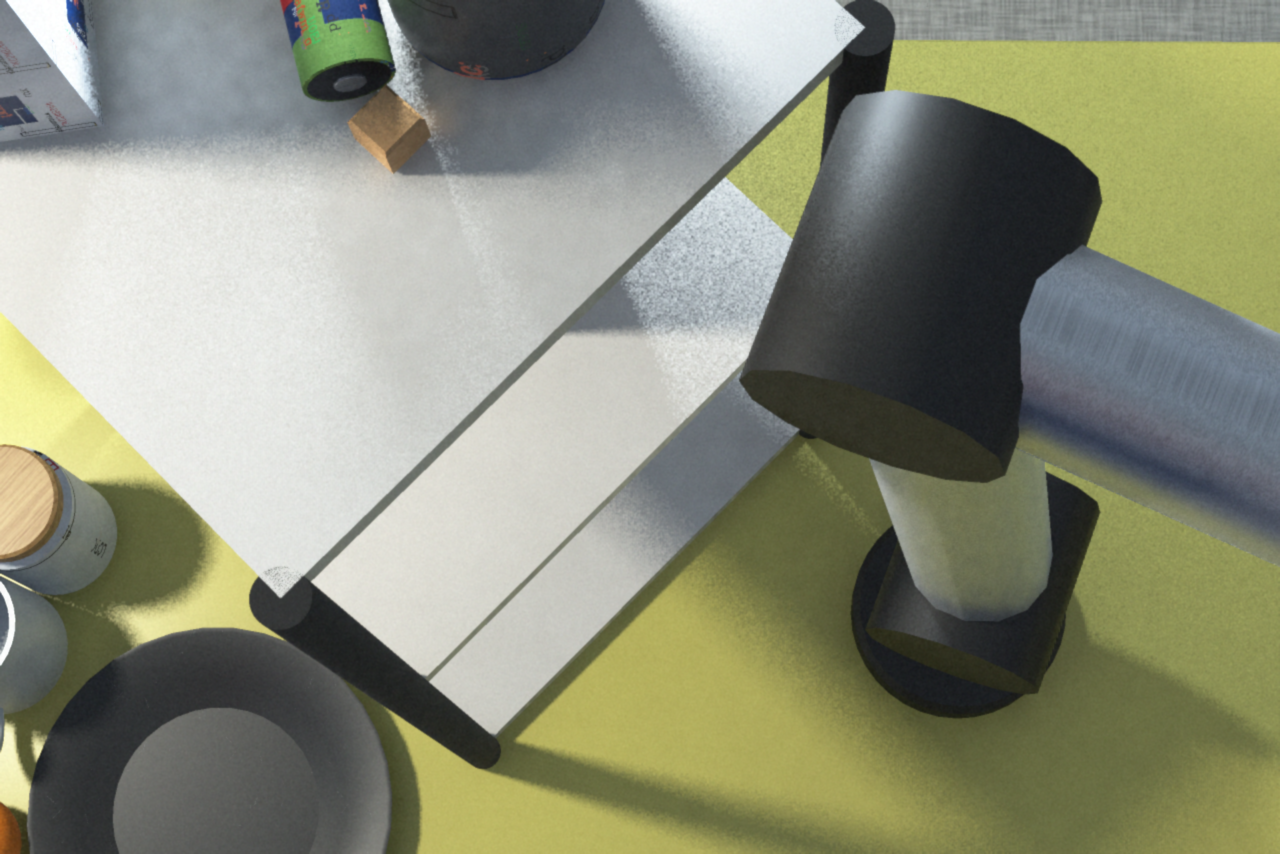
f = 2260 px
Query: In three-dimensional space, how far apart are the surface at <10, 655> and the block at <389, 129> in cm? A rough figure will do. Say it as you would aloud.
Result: sixty-two centimetres
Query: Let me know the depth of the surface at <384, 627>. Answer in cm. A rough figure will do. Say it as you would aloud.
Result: one hundred six centimetres
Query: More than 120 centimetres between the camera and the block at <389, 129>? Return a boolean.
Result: false
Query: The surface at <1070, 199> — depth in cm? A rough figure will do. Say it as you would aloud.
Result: seventy-five centimetres
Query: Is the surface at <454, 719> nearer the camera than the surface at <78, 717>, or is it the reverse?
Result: the surface at <454, 719>
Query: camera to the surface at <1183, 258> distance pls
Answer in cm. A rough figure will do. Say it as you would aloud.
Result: one hundred forty-one centimetres
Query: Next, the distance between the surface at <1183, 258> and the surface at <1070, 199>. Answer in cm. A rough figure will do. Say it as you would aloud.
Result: sixty-eight centimetres
